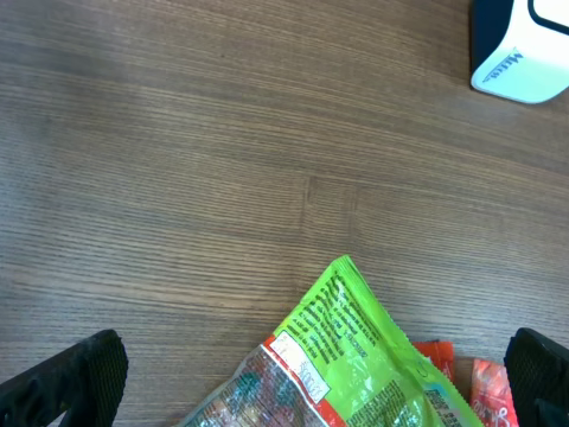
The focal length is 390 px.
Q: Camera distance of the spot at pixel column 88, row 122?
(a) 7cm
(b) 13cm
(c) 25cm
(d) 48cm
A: (c) 25cm
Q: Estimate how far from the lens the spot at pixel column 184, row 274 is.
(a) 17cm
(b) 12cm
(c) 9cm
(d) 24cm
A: (d) 24cm
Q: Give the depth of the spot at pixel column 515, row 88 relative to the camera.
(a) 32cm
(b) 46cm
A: (a) 32cm
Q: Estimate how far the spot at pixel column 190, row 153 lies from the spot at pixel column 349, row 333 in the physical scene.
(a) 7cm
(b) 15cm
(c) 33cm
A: (b) 15cm
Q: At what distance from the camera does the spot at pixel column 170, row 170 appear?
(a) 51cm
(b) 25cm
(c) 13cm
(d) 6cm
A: (b) 25cm
